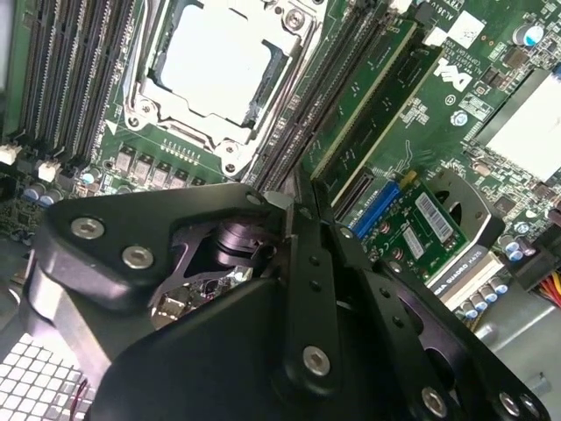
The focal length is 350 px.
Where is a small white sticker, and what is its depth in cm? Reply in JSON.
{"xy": [466, 29], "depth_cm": 15.8}
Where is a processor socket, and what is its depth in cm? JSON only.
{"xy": [215, 61], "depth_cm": 16.0}
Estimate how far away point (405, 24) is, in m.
0.144
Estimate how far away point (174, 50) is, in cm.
15.8
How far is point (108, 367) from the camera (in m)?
0.061
